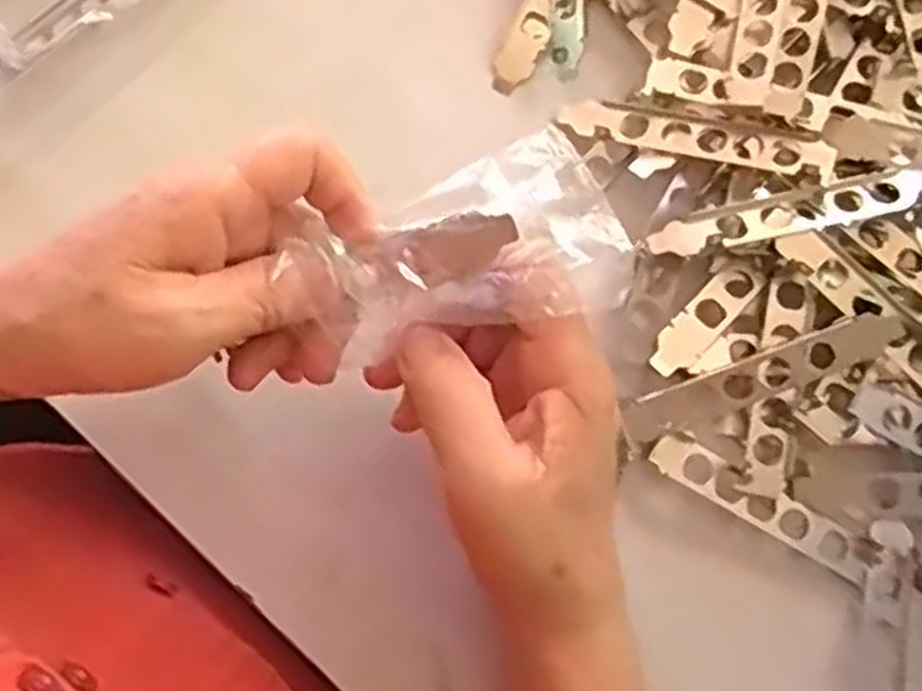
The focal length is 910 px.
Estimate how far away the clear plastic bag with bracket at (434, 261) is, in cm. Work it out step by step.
Edges: (312, 316), (611, 208)
Real size ~ 11.1 cm
Apparent size = sqrt((611 - 312)**2 + (316 - 208)**2) = 318 px
Depth = focal length * real size / apparent size = 910 * 11.1 / 318 = 31.8 cm
